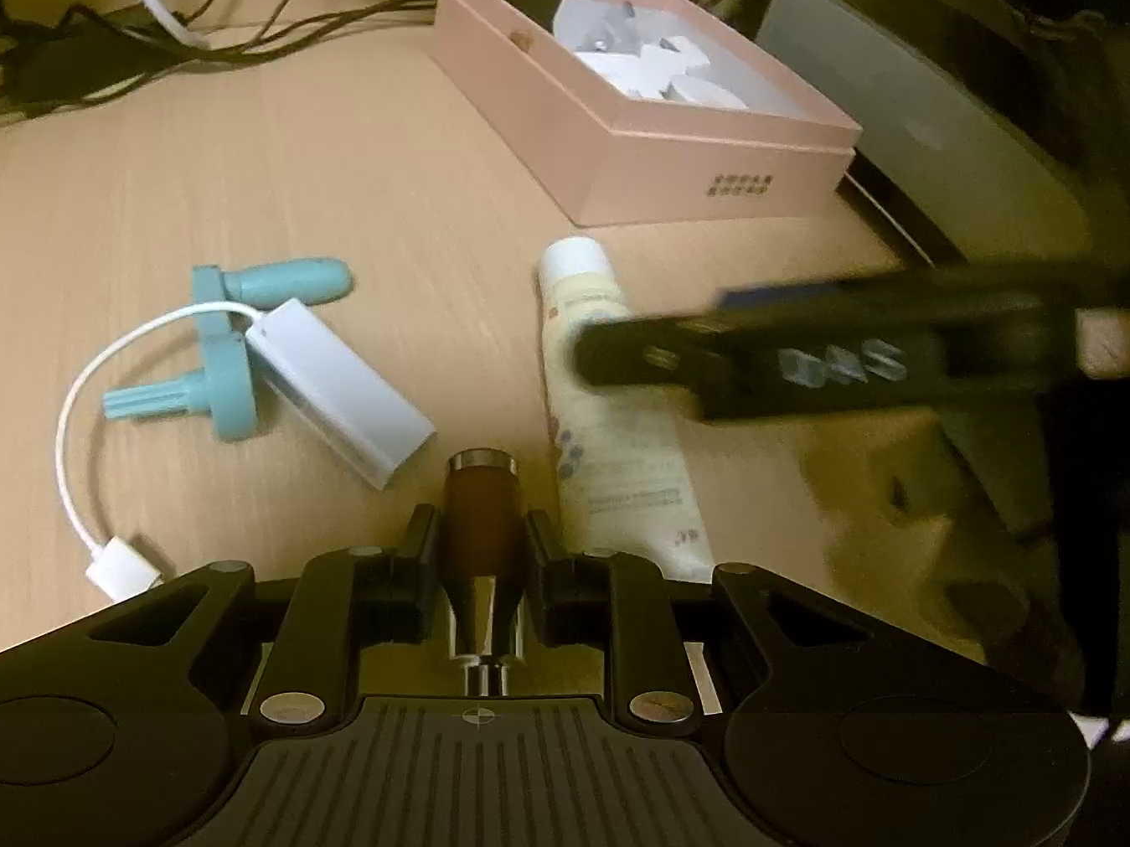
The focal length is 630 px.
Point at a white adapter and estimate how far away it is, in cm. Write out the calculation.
Pixel: (369, 424)
Edges: (305, 419), (361, 358)
Size in the image = √((361 − 305)² + (419 − 358)²) = 83 px
Real size ≈ 2.5 cm
Distance from the camera = focal length × real size ÷ size in the image = 630 × 2.5 ÷ 83 = 19.0 cm
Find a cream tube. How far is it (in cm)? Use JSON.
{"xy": [625, 488], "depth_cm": 17.1}
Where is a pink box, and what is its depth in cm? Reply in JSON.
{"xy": [616, 156], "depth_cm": 25.8}
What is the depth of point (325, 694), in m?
0.06
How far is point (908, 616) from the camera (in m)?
0.18
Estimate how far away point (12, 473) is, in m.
0.16
